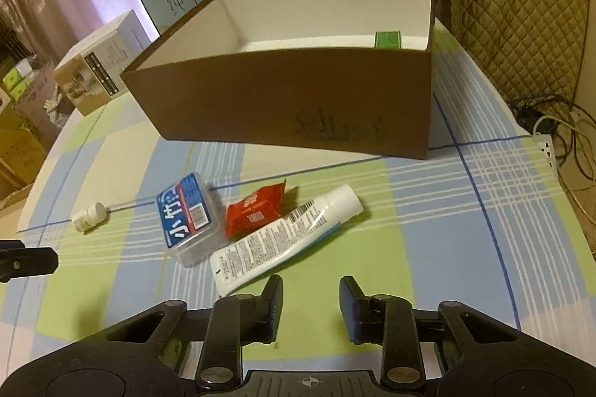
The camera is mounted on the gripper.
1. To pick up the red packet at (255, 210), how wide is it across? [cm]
3.0cm
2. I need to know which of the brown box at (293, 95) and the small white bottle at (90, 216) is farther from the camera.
the small white bottle
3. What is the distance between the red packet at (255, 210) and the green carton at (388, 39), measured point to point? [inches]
9.3in
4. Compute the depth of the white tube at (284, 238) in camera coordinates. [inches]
10.2in
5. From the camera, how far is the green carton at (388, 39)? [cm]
31.3cm
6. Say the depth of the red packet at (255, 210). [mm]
267mm
